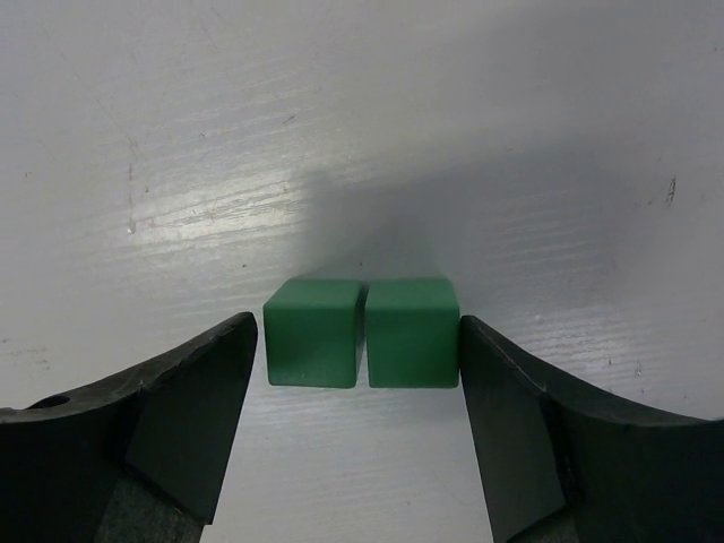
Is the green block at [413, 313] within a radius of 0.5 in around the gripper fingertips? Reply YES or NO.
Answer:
NO
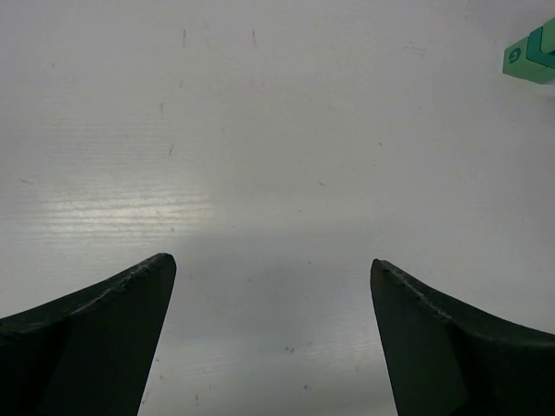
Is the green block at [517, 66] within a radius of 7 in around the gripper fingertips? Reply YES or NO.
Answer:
NO
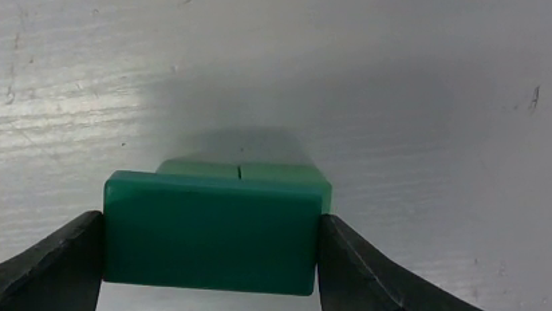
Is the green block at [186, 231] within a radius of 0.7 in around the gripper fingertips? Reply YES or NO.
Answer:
YES
